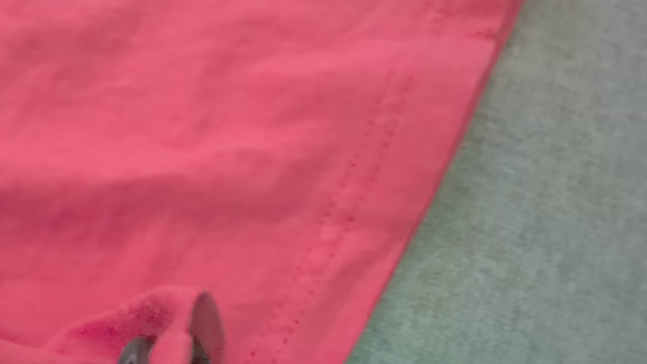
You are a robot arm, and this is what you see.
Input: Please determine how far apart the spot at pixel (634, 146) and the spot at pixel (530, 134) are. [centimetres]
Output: 2.3 cm
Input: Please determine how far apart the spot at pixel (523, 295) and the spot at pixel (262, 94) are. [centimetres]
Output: 6.8 cm
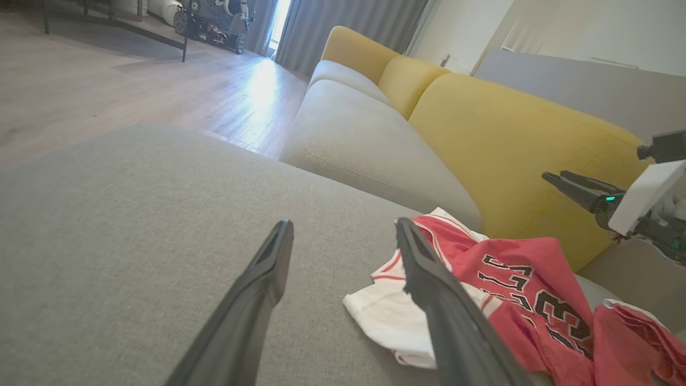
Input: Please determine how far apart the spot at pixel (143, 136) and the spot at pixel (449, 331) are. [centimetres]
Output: 41.7 cm
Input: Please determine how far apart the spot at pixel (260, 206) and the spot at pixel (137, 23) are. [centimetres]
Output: 305.4 cm
